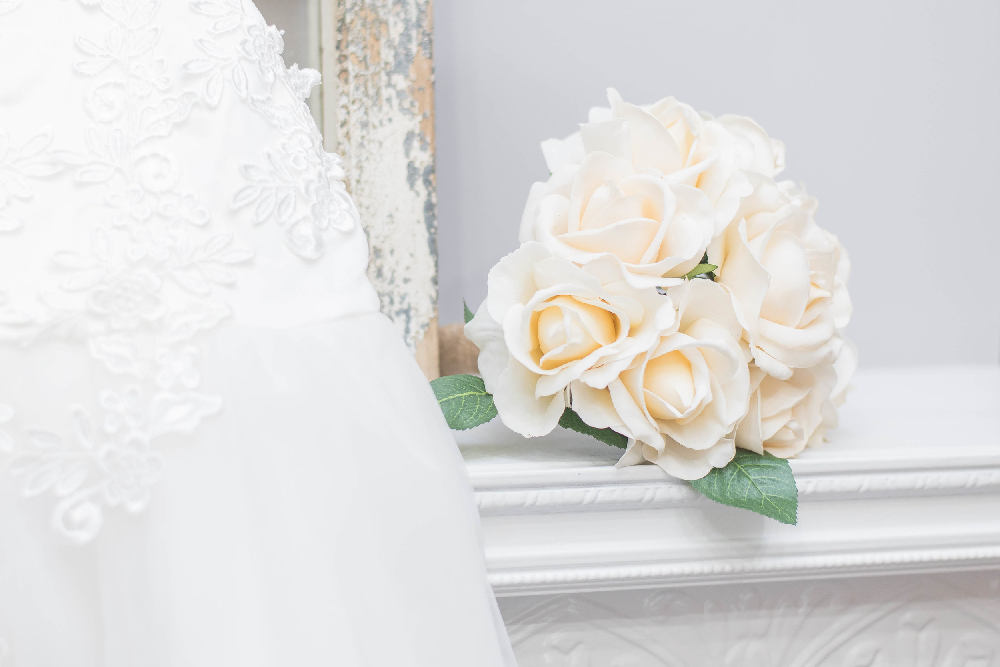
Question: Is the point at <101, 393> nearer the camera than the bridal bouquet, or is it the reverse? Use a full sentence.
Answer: Between the point at <101, 393> and the bridal bouquet, the one more in the foreground is the point at <101, 393>.

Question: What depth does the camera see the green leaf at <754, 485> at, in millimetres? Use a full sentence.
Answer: Measured from the camera, the green leaf at <754, 485> is 498 millimeters away.

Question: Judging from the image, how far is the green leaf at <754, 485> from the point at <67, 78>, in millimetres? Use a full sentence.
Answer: From the green leaf at <754, 485> to the point at <67, 78> it is 373 millimeters.

